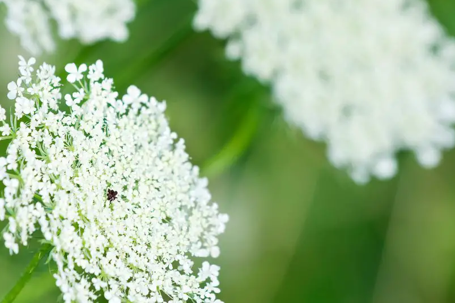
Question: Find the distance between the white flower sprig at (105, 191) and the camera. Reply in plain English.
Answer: It's roughly 8.4 inches from the lens.

